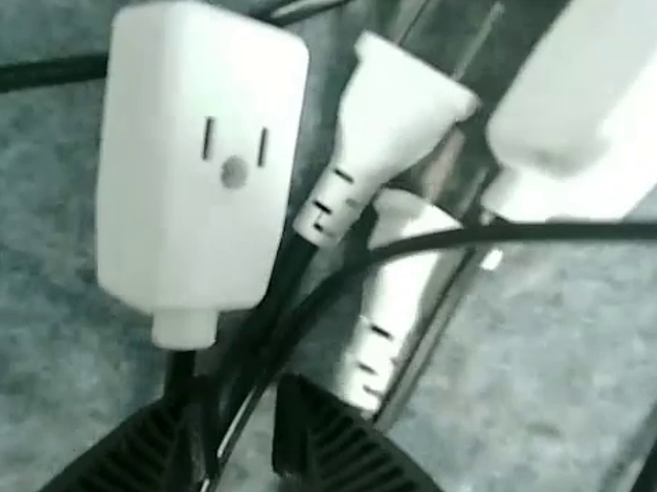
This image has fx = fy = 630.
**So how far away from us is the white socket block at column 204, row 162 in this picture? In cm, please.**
That's 10 centimeters.

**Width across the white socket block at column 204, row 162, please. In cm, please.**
The white socket block at column 204, row 162: about 3 centimeters.

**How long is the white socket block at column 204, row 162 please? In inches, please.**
I make the white socket block at column 204, row 162 about 2 inches.

